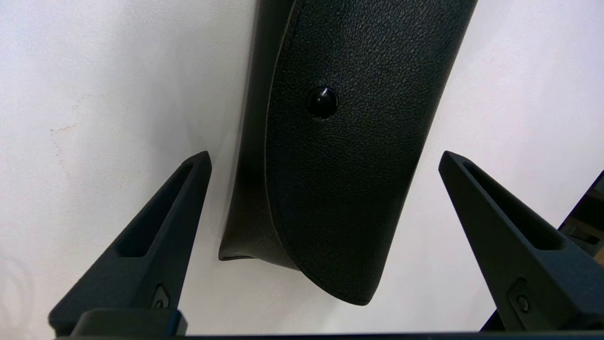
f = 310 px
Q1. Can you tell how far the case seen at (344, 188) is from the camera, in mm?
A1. 109 millimetres

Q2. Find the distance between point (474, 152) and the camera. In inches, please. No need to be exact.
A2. 7 inches

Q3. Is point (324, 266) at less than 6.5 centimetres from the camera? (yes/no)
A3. no

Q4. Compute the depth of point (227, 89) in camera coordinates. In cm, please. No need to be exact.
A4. 12 centimetres

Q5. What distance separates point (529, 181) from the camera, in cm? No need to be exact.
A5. 20 centimetres

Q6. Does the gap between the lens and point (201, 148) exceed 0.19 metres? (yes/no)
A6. no

